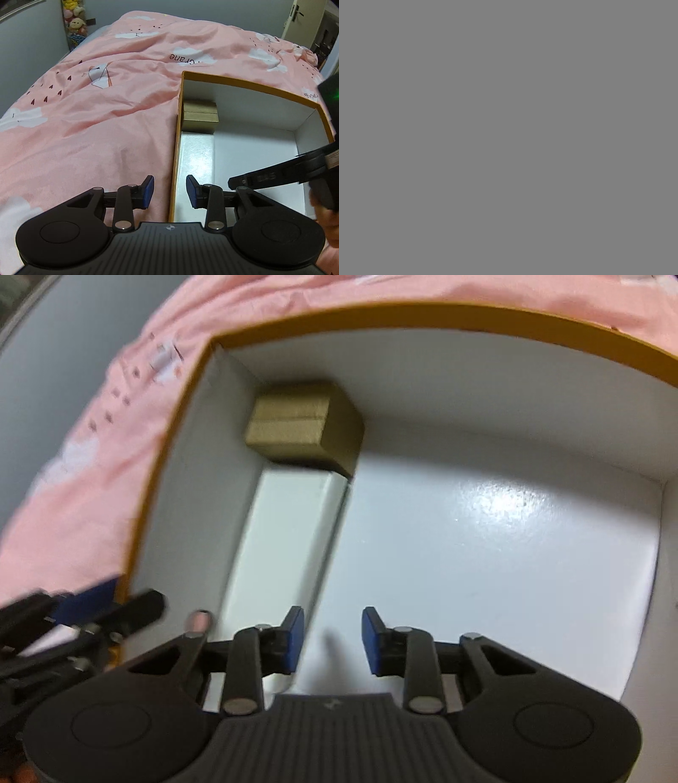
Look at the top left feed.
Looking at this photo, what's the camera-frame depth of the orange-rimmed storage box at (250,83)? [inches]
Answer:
8.7 in.
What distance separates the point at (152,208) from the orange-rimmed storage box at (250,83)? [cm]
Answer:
24.1 cm.
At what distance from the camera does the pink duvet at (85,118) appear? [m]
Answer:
0.233 m.
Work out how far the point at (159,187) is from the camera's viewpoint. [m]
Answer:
0.217 m.
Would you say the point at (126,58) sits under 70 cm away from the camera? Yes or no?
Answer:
Yes.
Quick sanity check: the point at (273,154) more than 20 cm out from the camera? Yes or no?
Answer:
Yes.
